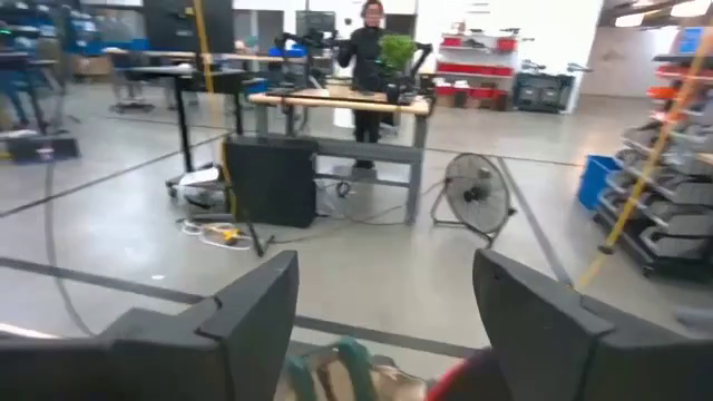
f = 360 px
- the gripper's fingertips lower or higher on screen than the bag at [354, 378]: higher
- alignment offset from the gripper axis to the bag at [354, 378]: 10mm to the left and 100mm down
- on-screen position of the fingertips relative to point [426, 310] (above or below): above
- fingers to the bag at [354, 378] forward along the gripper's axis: 51mm
